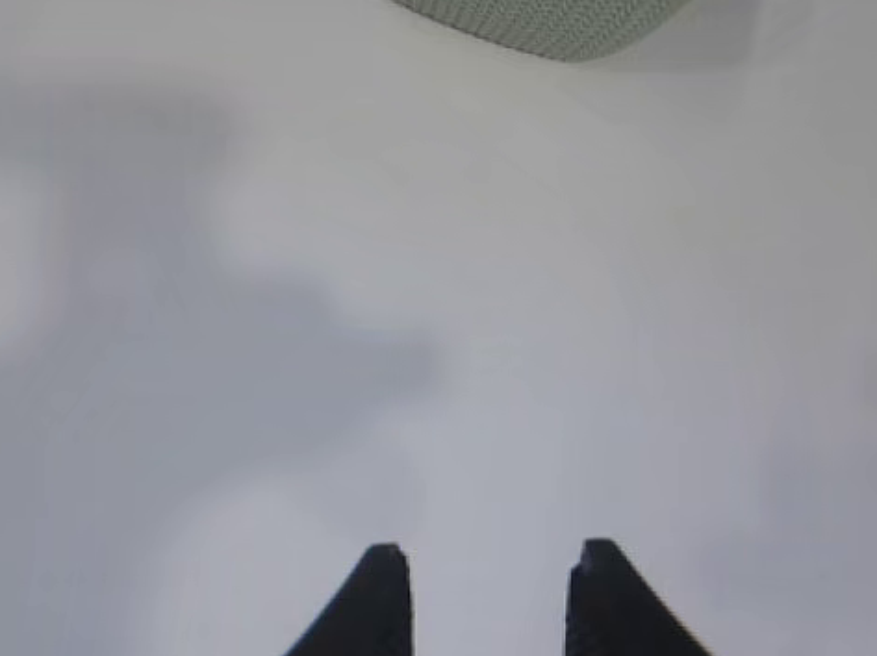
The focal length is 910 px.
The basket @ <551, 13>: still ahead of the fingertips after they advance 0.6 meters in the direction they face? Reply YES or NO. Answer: NO.
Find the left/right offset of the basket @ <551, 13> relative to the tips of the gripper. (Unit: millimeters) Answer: 30 right
